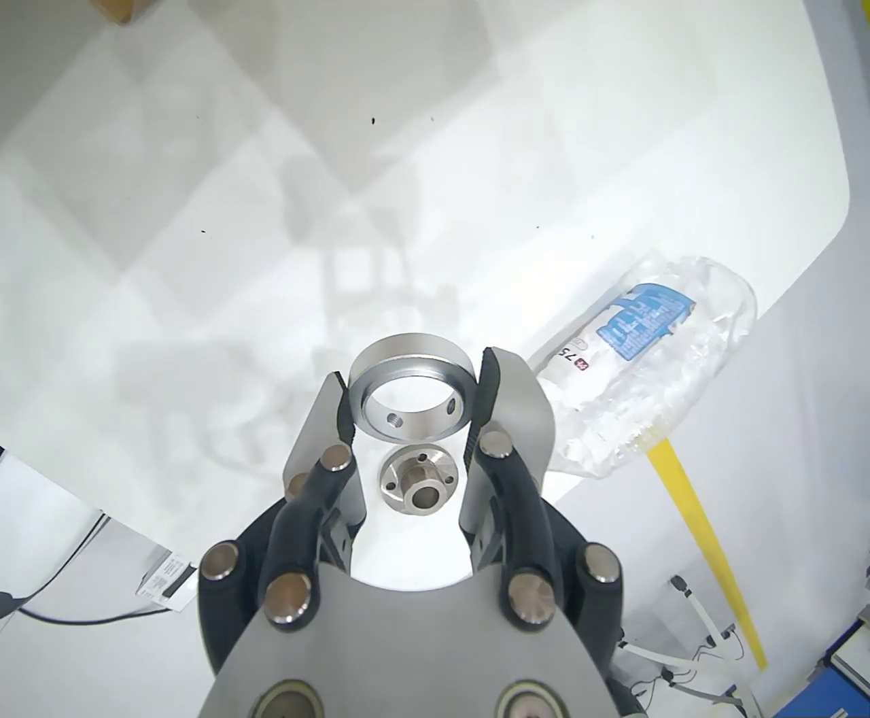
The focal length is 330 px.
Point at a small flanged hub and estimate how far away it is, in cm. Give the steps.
Pixel: (416, 481)
Edge pixels: (378, 485), (457, 476)
Apparent size = sqrt((457 - 378)^2 + (485 - 476)^2) = 80 px
Physical size: about 5.3 cm
Depth = focal length * physical size / apparent size = 330 * 5.3 / 80 = 21.9 cm
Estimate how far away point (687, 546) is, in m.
1.45
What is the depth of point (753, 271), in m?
0.23
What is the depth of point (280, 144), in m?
0.15
